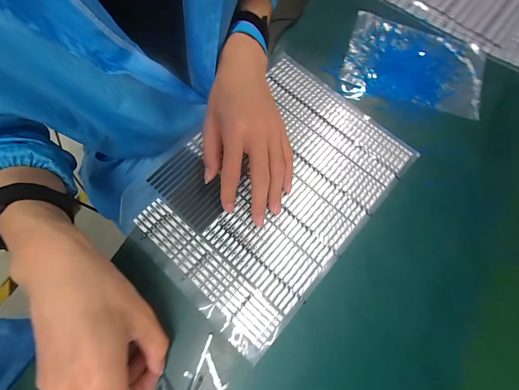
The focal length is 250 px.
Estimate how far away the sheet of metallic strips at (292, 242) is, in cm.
30.2
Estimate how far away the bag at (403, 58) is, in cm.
36.8
